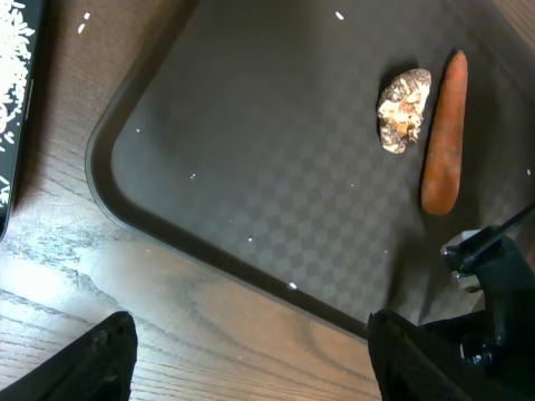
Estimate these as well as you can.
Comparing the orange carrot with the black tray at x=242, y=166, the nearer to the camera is the black tray.
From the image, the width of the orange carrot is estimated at 0.027 meters.
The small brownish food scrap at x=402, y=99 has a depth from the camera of 0.281 meters.
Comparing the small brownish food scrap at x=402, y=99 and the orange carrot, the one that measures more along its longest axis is the orange carrot.
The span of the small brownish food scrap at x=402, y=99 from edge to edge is 0.036 meters.
